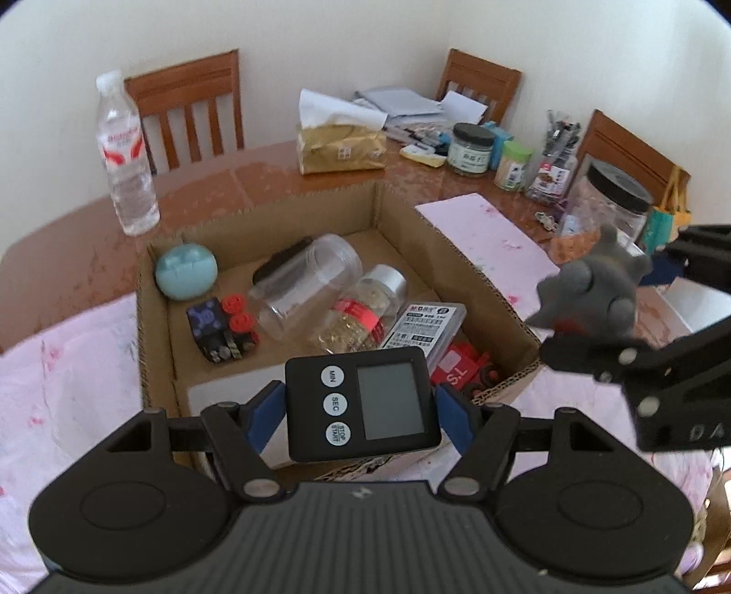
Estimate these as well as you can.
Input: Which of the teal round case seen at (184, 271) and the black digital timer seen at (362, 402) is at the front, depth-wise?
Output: The black digital timer
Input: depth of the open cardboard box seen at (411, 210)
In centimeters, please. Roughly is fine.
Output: 31 cm
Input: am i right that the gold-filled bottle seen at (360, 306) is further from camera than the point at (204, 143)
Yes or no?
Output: No
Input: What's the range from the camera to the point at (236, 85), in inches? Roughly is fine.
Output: 35 in
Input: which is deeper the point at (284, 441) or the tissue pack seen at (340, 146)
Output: The tissue pack seen at (340, 146)
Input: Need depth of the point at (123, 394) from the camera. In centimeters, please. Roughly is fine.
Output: 24 cm
